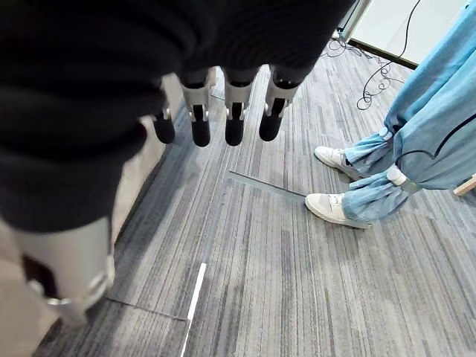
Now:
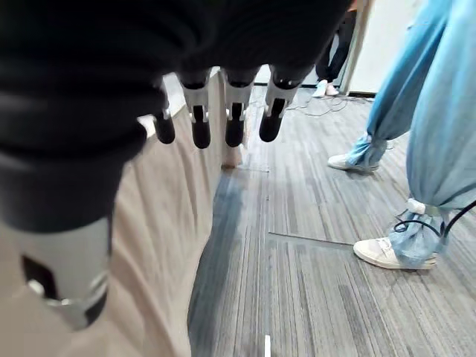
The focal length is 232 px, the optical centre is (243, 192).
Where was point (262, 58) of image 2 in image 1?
on the gripper
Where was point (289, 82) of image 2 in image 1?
on the gripper
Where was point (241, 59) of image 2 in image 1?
on the gripper
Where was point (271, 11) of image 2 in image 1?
on the gripper
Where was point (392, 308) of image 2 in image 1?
on the gripper
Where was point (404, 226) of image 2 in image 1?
on the gripper
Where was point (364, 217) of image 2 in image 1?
on the gripper
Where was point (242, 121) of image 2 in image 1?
on the gripper
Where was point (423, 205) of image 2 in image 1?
on the gripper
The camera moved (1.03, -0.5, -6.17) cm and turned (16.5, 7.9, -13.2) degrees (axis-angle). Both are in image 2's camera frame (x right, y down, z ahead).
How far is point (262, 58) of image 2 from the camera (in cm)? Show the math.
Match in image 1: it moves with the camera, so can't triangulate
Estimated depth ≈ 7.0 cm
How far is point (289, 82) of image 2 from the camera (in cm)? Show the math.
Match in image 1: it moves with the camera, so can't triangulate
Estimated depth ≈ 11.8 cm
